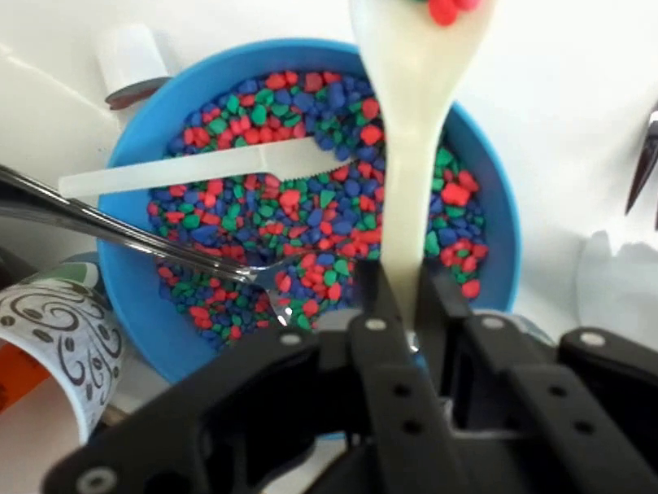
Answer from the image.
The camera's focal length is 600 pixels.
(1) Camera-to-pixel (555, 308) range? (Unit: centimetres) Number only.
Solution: 30.9
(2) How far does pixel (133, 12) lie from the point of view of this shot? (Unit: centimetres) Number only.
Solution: 27.9
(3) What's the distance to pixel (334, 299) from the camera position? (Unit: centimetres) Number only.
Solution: 27.2
